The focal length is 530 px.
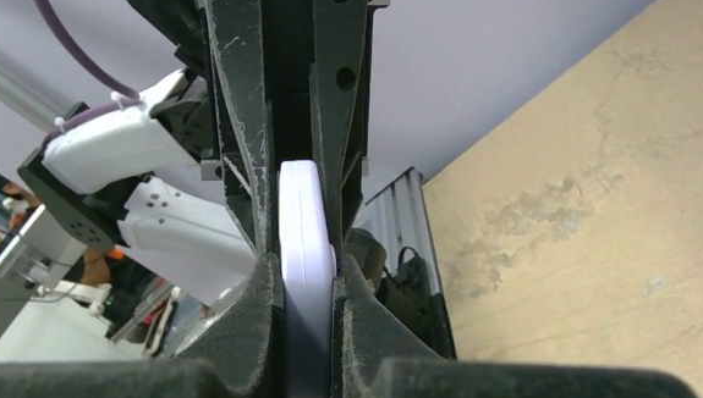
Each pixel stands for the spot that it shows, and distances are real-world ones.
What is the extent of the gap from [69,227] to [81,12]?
12.17 inches

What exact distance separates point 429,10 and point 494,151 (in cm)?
19.2

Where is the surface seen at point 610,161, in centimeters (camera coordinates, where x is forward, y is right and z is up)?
(51.9, 24.5, 3.5)

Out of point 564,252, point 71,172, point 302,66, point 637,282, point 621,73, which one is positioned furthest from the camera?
point 621,73

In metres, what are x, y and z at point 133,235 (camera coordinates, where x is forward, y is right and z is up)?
(0.517, -0.218, -0.036)

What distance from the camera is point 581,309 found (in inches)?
17.42

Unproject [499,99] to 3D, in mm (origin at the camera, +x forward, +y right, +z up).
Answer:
(726, 196, 133)

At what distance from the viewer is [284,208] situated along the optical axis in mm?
137

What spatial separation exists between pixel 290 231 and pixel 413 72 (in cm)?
61.4

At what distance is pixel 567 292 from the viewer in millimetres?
462

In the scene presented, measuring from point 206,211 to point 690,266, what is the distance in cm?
41.0

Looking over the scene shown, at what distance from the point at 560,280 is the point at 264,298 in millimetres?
424

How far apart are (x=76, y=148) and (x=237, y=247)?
0.167m

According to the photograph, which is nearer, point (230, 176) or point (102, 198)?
point (230, 176)

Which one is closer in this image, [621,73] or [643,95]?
[643,95]

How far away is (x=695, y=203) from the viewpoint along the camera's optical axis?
42.6 cm

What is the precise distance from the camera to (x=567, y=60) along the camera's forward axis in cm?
69.0

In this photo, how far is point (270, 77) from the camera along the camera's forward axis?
0.722 ft

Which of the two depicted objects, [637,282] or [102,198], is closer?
[637,282]

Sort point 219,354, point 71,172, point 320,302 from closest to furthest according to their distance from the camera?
point 219,354 < point 320,302 < point 71,172

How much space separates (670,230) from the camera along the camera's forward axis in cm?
42.6

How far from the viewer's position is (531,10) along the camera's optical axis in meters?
0.658

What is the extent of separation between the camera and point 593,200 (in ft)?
1.660
